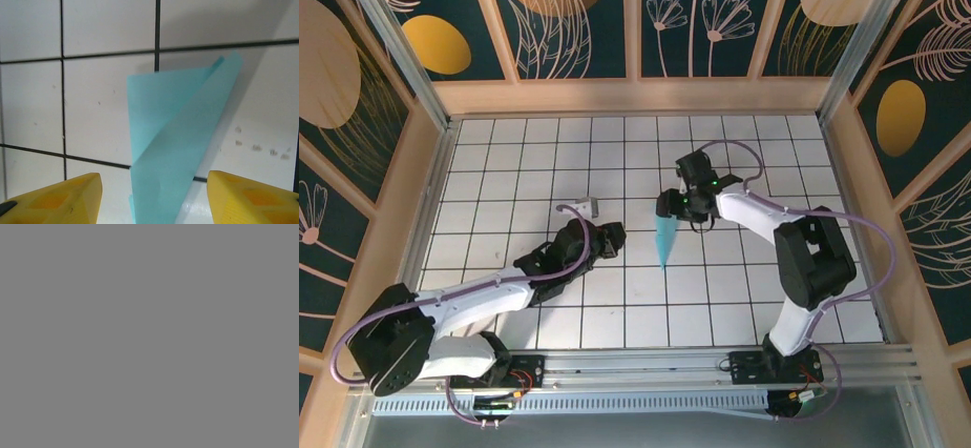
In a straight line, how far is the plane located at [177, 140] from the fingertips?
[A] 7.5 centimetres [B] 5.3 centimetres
B

